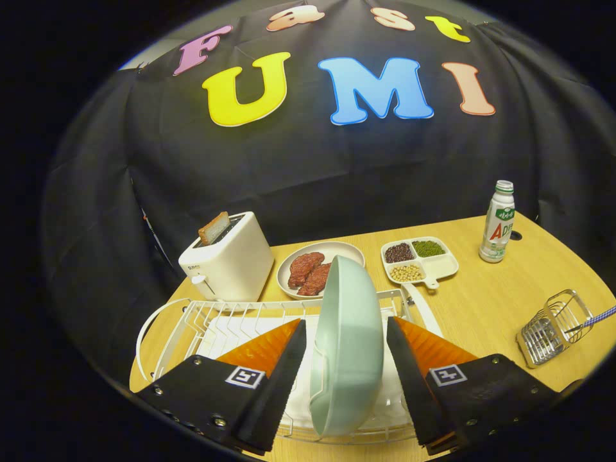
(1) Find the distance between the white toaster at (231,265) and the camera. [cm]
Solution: About 37.6cm.
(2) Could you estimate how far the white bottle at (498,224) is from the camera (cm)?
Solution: About 27.5cm.
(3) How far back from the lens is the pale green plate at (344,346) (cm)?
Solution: About 9.0cm.
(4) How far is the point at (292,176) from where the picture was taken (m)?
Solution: About 0.635m.
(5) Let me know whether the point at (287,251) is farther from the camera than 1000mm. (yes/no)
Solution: No.
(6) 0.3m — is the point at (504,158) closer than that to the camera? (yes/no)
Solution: No.
